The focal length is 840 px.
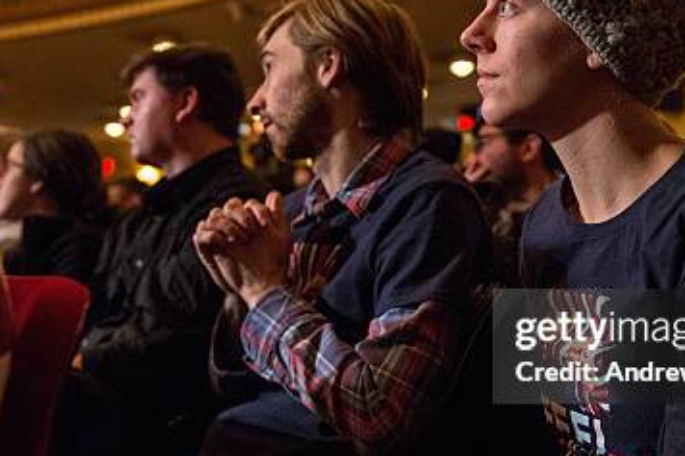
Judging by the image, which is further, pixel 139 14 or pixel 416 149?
pixel 139 14

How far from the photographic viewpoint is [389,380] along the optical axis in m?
1.30

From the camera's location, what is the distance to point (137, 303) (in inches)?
91.1

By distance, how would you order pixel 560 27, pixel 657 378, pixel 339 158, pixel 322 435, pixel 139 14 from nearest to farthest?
pixel 657 378, pixel 560 27, pixel 322 435, pixel 339 158, pixel 139 14

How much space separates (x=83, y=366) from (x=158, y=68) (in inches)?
37.7

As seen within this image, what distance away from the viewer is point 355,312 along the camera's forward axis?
4.92ft

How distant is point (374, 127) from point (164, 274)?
782 mm

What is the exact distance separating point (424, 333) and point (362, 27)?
0.74 meters

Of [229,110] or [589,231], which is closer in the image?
[589,231]

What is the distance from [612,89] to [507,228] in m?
1.92

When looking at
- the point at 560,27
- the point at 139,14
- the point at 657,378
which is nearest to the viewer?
the point at 657,378

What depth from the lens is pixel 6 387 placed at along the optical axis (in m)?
0.75

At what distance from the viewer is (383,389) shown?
4.24 feet

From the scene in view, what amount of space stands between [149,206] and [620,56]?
166 cm

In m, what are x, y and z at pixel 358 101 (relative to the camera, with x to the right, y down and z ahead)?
(0.04, -0.27, 1.77)

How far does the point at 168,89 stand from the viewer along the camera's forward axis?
8.49ft

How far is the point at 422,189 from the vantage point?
1.47m

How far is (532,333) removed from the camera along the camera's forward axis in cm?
129

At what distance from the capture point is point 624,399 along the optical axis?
3.54 feet

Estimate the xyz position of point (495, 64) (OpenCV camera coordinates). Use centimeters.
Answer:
(23, -25, 127)

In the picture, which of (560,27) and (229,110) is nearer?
(560,27)

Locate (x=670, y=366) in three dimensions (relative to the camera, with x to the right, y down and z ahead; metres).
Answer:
(0.41, 0.17, 1.03)

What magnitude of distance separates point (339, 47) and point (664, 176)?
85 cm
